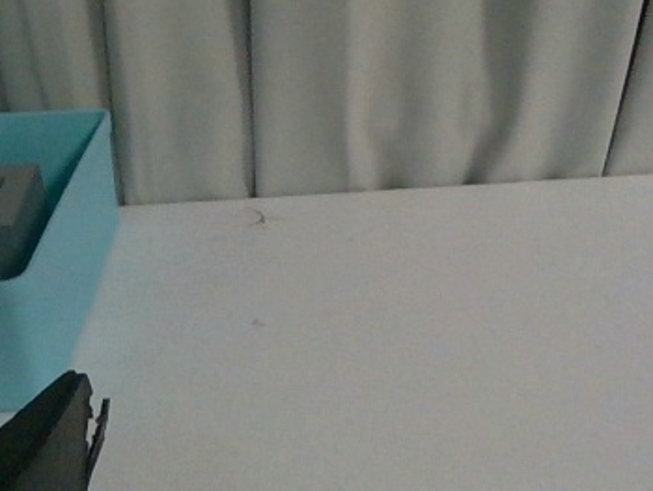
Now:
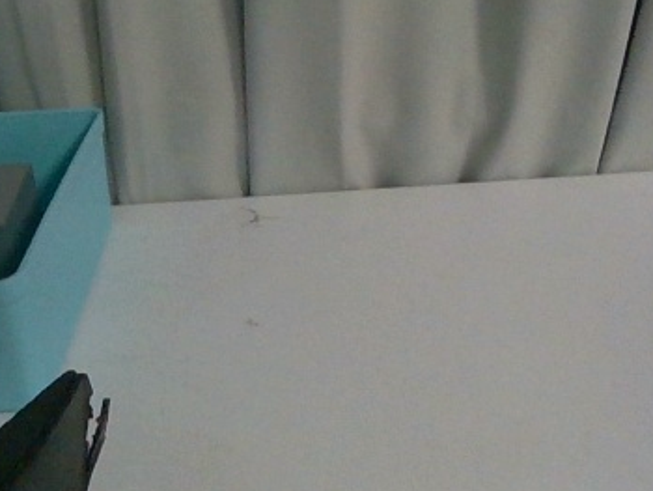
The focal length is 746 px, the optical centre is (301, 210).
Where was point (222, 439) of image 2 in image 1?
[229, 439]
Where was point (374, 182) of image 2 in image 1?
[379, 183]
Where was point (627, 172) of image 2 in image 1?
[633, 174]
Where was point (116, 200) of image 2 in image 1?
[123, 201]
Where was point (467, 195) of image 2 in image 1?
[472, 196]
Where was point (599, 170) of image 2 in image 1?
[605, 173]
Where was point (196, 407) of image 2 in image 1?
[203, 407]
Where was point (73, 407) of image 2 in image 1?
on the gripper
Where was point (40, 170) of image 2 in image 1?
[47, 171]
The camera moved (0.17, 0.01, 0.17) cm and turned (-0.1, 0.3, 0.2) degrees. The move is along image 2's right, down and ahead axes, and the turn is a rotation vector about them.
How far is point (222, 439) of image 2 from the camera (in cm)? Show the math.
In image 1: (229, 439)
Lens distortion: small
Without the rotation = (229, 439) rotated by (0.1, -0.3, -0.2) degrees = (226, 438)
Disparity in x = 226 - 222 = 4 px, too small to triangulate
Estimated depth ≈ 43.5 cm
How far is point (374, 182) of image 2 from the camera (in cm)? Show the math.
In image 1: (379, 183)
Lens distortion: small
Without the rotation = (379, 183) rotated by (0.1, -0.3, -0.2) degrees = (375, 181)
Disparity in x = 375 - 374 = 1 px, too small to triangulate
Estimated depth ≈ 68.5 cm
